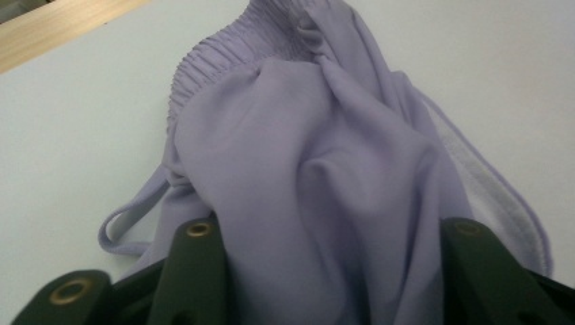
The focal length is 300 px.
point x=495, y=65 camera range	18 cm
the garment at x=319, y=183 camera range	9 cm
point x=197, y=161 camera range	10 cm
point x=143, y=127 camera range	16 cm
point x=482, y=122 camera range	16 cm
